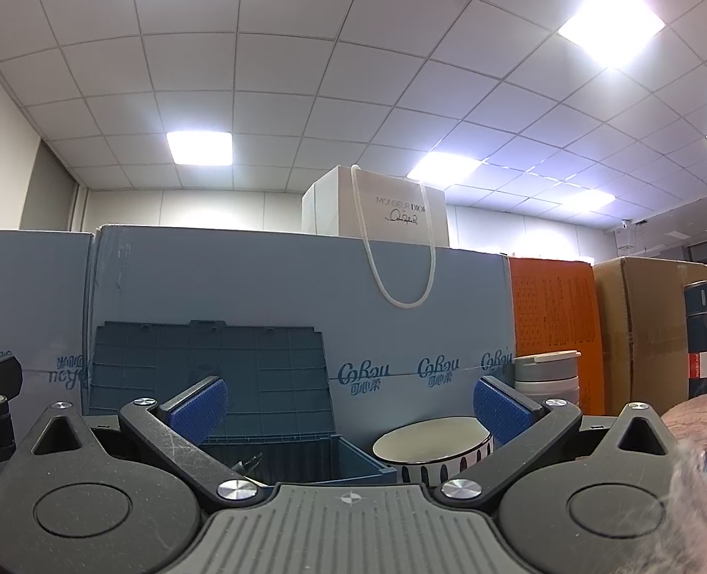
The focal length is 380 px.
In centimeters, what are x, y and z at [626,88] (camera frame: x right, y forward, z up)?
(204.1, 202.0, 148.5)

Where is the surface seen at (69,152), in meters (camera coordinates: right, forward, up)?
(-2.683, 2.715, 1.279)

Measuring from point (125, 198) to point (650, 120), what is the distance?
17.447 ft

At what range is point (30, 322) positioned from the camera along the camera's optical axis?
0.875 ft

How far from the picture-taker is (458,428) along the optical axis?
0.34 metres

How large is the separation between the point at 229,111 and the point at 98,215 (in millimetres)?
2205

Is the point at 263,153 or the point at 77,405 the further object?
the point at 263,153

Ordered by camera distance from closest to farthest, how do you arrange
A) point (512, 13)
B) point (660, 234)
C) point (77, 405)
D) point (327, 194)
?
point (77, 405), point (327, 194), point (512, 13), point (660, 234)

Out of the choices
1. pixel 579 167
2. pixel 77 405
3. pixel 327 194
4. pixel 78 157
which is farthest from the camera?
pixel 579 167

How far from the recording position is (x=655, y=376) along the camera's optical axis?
1.504ft

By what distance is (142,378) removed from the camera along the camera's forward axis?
26.7 cm

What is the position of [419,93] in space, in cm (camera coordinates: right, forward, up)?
(47.3, 246.7, 138.8)

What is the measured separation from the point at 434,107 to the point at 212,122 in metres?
1.73

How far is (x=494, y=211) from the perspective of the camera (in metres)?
4.69

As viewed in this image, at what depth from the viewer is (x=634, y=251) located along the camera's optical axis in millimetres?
4925

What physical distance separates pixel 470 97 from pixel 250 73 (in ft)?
5.13

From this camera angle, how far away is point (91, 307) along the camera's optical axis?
0.28 meters

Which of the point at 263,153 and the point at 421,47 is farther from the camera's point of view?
the point at 263,153

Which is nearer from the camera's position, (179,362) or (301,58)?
(179,362)

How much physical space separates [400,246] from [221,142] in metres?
3.09

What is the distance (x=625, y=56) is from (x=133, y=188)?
15.420 feet

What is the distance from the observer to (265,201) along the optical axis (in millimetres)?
4051

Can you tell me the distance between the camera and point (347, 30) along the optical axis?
1.83 m
